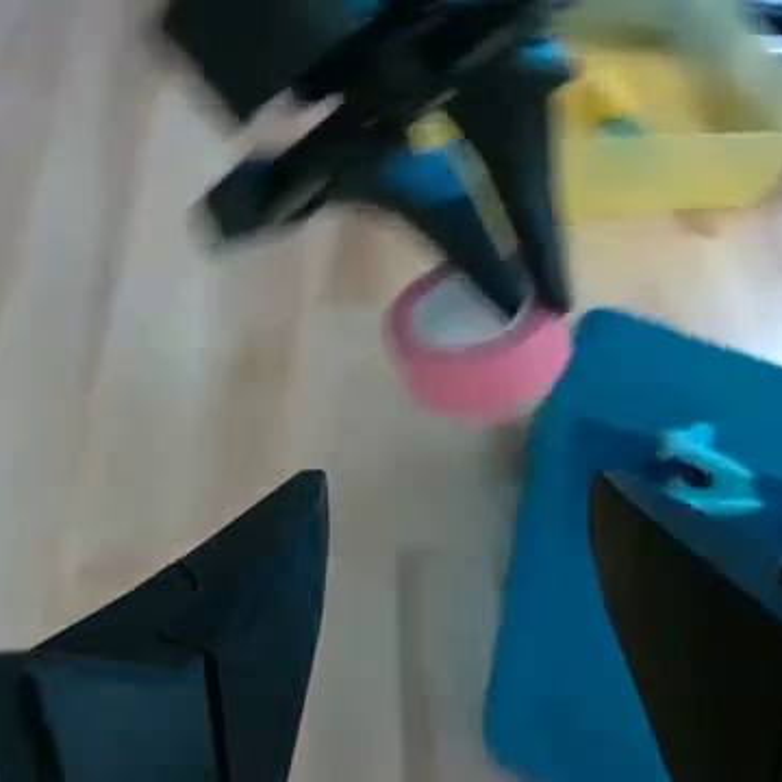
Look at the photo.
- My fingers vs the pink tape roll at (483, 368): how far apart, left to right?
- Right 1.2 cm.
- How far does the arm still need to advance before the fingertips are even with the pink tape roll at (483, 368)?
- 10.9 cm.
